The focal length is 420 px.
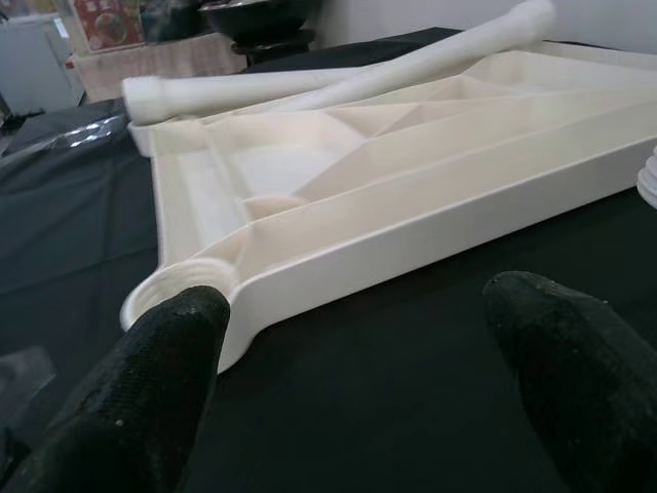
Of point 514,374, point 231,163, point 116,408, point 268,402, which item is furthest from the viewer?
point 231,163

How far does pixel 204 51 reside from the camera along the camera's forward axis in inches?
58.28

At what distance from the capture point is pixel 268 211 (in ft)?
0.908

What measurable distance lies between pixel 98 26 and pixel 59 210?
1.231m

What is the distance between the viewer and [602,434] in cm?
6.3

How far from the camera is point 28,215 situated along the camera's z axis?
410mm

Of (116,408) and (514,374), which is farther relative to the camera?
(514,374)

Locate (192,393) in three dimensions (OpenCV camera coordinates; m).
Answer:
(-0.025, 0.027, 0.077)

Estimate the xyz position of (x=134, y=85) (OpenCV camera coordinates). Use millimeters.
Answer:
(-212, -176, 454)

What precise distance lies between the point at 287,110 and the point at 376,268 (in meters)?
0.276

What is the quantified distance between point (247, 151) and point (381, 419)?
32.8cm

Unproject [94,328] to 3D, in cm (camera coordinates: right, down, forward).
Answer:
(-14.5, 4.9, 25.9)

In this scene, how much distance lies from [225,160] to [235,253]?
0.704 ft

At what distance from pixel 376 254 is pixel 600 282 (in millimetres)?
124

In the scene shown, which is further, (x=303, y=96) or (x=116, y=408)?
(x=303, y=96)

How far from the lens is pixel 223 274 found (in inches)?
8.62

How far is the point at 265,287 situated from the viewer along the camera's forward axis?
219 mm

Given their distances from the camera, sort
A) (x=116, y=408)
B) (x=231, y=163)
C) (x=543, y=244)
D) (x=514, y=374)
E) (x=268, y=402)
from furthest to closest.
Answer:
1. (x=231, y=163)
2. (x=543, y=244)
3. (x=268, y=402)
4. (x=514, y=374)
5. (x=116, y=408)

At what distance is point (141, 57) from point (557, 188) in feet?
4.967

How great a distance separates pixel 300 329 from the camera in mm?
232

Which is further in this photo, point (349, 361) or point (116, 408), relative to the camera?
point (349, 361)

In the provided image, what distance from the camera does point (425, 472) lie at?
0.164 m

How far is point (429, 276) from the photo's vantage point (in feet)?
0.827
